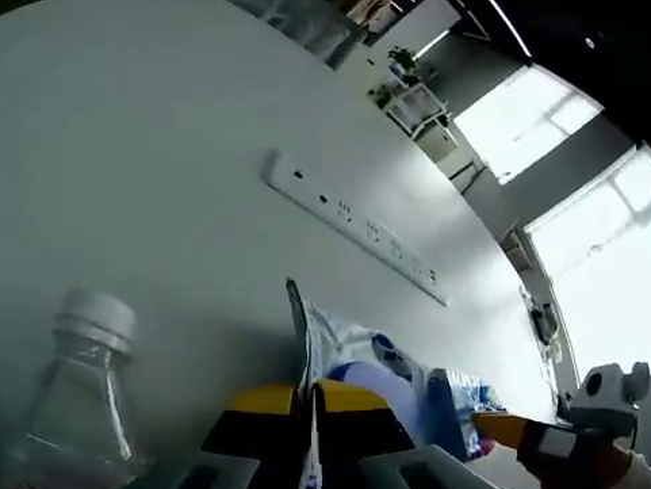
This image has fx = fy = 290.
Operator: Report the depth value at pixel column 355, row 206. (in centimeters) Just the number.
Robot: 32.2
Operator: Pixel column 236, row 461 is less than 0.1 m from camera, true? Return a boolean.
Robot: true
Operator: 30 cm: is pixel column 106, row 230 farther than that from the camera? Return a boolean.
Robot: false
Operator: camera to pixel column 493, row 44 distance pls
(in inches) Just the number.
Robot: 143.7
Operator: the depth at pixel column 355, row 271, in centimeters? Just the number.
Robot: 25.7
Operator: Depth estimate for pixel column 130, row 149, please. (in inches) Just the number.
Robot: 6.1
